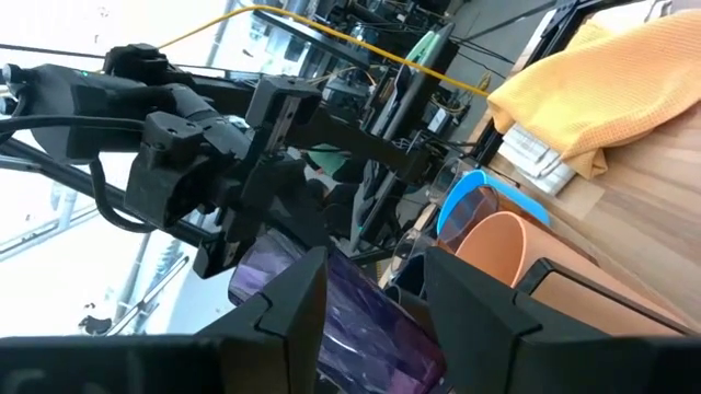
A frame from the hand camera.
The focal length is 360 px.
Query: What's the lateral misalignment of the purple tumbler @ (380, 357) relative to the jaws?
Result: 0.5 in to the right
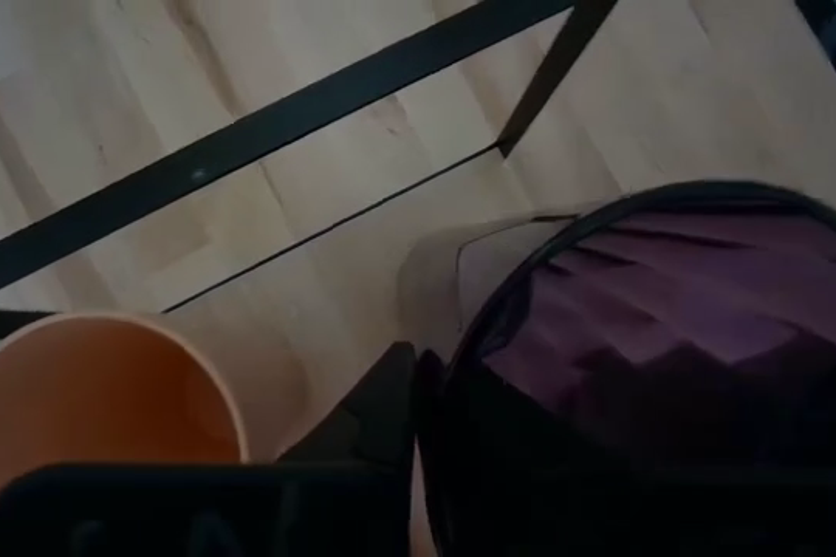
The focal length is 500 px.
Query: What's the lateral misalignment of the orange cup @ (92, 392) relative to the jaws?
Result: 4.2 in to the left
